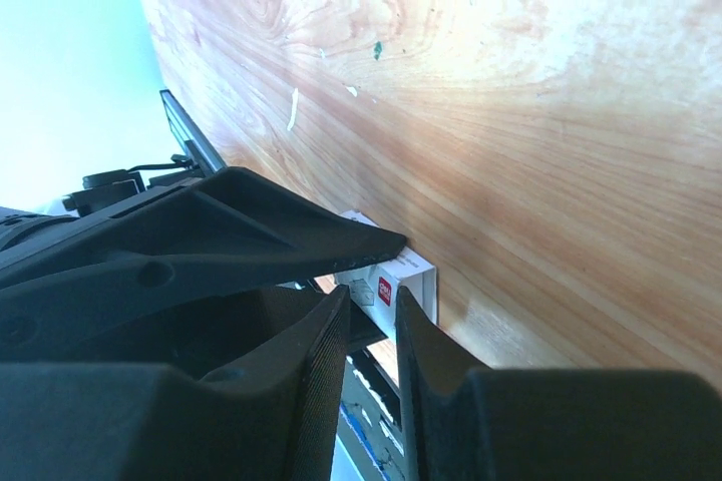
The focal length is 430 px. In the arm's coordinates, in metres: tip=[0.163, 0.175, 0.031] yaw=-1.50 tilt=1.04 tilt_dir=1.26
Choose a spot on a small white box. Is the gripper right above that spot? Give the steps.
Small white box: at (373, 281)
Spot straight below the gripper: (422, 275)
Error right in the image ~ -0.009 m
Error up in the image ~ -0.002 m
Image right, in the arm's axes = (cos(yaw), sin(yaw)) = (cos(-1.50), sin(-1.50)) = (0.071, -0.997)
Image up, in the arm's axes = (-sin(yaw), cos(yaw)) = (0.997, 0.071)
Move = error right * image right + error up * image up = -0.009 * (0.071, -0.997) + (-0.002) * (0.997, 0.071) = (-0.003, 0.009) m
Target = tip + move = (0.163, 0.175) + (-0.003, 0.009) = (0.160, 0.184) m
Length of the move = sqrt((-0.003)**2 + 0.009**2) = 0.009 m
Lined up (within 0.02 m)? 0.009 < 0.02, so yes
